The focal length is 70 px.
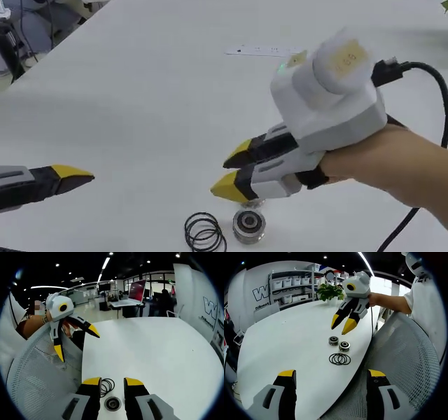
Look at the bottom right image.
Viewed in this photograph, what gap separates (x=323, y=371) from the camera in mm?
203

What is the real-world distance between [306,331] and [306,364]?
0.204 meters

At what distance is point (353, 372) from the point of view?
19.9cm

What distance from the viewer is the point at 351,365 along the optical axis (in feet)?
0.720

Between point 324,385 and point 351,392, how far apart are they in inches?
2.99

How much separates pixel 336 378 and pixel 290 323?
489 millimetres

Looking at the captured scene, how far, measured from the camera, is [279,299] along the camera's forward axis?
1743mm

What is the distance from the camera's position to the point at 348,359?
0.794 feet

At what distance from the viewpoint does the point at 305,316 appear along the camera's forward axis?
22.30 inches

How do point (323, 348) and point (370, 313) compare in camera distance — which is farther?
point (370, 313)

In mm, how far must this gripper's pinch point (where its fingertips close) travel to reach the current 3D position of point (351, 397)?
103

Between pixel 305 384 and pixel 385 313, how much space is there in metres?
1.179

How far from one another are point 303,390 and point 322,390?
5.2 cm

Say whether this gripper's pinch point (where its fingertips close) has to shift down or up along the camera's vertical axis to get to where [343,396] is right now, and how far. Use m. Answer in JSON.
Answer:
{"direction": "down", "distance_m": 0.095}

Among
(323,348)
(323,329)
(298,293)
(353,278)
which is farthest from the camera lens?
(298,293)

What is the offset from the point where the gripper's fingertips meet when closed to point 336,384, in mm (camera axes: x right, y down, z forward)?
(2, 67, 55)

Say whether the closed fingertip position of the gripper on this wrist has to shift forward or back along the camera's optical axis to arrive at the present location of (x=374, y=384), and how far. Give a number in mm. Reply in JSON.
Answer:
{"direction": "back", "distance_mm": 51}

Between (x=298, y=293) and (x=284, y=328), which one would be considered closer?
(x=284, y=328)

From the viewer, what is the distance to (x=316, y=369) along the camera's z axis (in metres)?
0.206

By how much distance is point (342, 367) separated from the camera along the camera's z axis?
0.712ft

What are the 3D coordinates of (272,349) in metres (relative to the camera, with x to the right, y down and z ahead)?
(-0.295, 0.057, 0.255)

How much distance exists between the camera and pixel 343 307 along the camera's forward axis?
8.70 inches

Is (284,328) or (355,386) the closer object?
(355,386)

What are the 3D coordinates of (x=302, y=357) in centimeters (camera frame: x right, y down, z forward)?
(-11.2, 7.3, 23.9)

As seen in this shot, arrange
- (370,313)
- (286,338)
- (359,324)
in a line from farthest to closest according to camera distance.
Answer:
(370,313)
(359,324)
(286,338)

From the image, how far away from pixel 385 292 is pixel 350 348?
5.732 metres

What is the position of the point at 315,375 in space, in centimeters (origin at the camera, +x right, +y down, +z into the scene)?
(-5.6, 11.0, 18.9)
